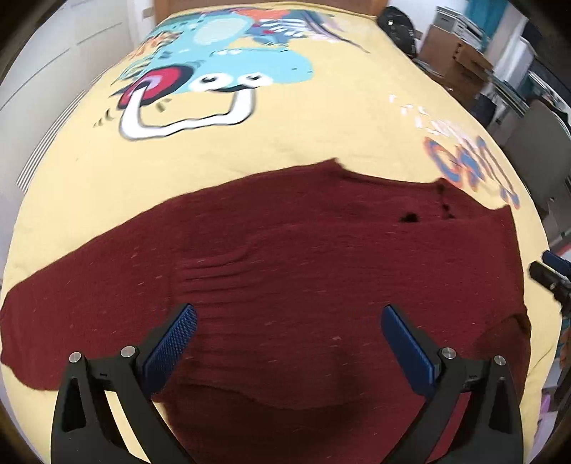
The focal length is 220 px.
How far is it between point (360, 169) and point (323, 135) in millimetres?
70

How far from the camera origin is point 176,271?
161 millimetres

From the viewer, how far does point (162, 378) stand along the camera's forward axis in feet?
0.213

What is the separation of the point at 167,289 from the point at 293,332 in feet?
0.344

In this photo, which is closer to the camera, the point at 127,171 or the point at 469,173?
the point at 127,171

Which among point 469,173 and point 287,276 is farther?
point 469,173

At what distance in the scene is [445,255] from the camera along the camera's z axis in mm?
197

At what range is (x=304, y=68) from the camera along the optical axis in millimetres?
388

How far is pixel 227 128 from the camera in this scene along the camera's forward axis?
259 mm

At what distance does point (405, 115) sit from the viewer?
0.346 meters

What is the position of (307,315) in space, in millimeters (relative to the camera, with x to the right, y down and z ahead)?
(15, 59, 162)

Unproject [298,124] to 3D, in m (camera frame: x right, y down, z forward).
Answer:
(0.015, -0.158, 0.277)

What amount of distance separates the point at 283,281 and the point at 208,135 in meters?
0.210

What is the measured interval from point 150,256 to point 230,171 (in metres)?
0.122

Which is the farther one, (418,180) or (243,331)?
(418,180)

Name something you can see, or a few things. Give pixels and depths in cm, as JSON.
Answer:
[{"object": "yellow bedspread", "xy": [303, 135], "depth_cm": 26.7}, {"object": "blue cartoon dinosaur", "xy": [228, 60], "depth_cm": 38.2}]

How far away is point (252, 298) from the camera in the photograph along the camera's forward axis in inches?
6.38

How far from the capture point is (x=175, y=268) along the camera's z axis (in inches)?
6.36
